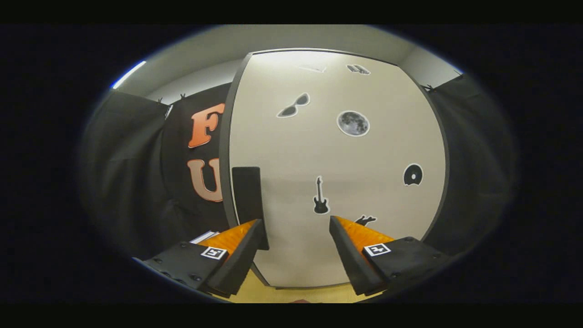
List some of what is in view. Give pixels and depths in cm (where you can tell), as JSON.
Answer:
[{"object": "black rectangular handle", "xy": [246, 195]}, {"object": "pale cabinet door", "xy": [337, 164], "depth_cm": 18.4}]

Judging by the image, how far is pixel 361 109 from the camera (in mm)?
181

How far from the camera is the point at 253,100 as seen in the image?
0.612ft

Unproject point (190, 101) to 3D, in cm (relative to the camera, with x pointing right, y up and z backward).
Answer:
(-71.4, 53.3, -71.8)

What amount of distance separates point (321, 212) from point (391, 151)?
13.8 cm

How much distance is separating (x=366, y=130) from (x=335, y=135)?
0.046 metres

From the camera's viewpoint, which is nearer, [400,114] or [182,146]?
[400,114]

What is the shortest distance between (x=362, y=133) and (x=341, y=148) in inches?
1.55

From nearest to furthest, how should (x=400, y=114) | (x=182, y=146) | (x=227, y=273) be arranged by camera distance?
1. (x=227, y=273)
2. (x=400, y=114)
3. (x=182, y=146)

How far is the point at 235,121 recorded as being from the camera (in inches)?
7.34

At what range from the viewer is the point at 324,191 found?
0.186 metres

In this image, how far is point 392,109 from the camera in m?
0.178

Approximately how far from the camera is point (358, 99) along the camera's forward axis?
18.1cm

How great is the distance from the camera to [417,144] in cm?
17.8

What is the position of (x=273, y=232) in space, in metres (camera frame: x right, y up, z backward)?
(-0.031, -0.100, -0.190)

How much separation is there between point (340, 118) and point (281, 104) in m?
0.083

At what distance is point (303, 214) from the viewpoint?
7.41 inches

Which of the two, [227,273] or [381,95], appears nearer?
[227,273]
